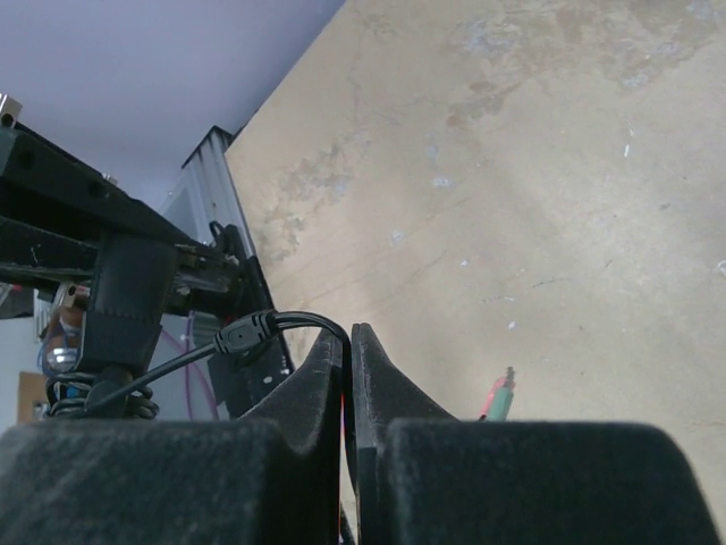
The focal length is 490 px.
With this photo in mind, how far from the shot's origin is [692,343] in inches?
12.48

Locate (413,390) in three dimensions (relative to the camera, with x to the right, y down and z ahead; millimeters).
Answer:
(9, 22, 92)

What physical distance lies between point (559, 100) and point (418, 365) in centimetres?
25.7

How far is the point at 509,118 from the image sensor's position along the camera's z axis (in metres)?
0.442

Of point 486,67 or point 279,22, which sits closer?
point 486,67

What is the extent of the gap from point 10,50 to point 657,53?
688mm

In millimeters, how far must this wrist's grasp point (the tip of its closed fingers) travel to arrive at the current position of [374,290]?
349

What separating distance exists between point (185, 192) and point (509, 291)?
0.578 m

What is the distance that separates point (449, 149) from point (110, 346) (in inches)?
14.40

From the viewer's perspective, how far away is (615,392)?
1.112ft

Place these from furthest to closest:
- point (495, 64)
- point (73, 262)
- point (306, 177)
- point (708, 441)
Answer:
1. point (306, 177)
2. point (495, 64)
3. point (708, 441)
4. point (73, 262)

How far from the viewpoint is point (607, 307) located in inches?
13.98

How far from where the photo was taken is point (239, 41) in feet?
2.223

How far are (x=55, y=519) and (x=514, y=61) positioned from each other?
1.625 feet

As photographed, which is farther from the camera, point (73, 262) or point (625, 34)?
point (625, 34)

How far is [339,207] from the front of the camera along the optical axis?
559 millimetres

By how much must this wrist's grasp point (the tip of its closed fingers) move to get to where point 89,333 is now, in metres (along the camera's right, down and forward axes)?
(-0.105, 0.007, 0.045)

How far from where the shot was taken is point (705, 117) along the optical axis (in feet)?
1.124

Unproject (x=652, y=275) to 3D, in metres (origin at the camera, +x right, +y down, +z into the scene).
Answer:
(0.199, 0.002, 0.341)

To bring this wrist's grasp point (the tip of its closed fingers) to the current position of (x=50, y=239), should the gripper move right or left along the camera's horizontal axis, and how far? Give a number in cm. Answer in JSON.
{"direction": "left", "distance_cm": 13.6}

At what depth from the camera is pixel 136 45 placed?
633mm

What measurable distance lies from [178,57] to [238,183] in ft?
0.603

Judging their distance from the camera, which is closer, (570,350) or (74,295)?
(74,295)

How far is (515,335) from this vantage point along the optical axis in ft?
1.291

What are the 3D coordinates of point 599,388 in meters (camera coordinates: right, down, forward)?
(0.166, 0.082, 0.346)

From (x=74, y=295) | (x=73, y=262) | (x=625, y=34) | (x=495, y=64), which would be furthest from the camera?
(x=495, y=64)

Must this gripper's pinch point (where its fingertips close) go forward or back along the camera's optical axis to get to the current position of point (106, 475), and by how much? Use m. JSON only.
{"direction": "back", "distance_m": 0.117}
